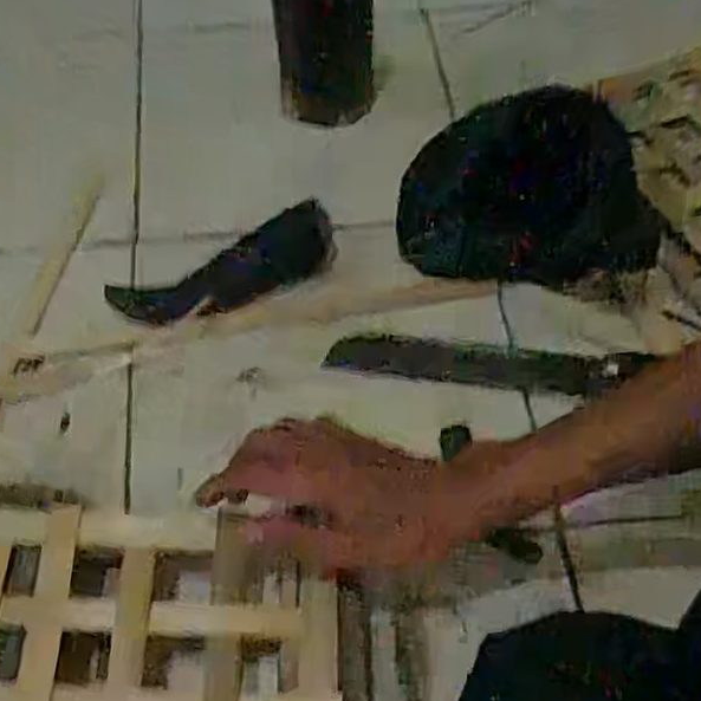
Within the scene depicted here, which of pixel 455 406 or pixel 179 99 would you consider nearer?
pixel 455 406

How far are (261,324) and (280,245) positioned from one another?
0.226 ft

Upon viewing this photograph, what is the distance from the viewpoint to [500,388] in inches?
25.23

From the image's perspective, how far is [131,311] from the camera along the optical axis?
658 mm

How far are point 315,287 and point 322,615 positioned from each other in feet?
0.934

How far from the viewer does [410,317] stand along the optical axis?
66.9cm

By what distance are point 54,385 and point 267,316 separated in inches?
6.78

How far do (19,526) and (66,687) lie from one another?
0.103 m

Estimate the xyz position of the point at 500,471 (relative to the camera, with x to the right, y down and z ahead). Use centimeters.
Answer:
(8.5, 6.9, 48.0)

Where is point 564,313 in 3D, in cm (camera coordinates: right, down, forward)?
(16.9, -2.7, 69.1)

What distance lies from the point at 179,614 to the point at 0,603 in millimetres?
105

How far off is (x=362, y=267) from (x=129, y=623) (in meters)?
0.349

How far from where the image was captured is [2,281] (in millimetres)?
664

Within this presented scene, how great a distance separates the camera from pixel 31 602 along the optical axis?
1.527 ft

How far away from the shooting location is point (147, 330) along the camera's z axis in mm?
644

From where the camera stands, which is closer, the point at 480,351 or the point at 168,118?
the point at 480,351

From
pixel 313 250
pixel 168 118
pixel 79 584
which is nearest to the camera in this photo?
pixel 79 584

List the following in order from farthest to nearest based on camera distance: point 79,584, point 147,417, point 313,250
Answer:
1. point 313,250
2. point 147,417
3. point 79,584

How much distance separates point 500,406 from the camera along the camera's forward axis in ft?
2.099

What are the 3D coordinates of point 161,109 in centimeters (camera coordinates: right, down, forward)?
(-16.7, -20.9, 76.2)

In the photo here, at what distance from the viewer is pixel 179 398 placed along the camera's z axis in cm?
63.0

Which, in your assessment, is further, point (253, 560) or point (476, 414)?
point (476, 414)

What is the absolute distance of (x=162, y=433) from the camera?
2.050 feet
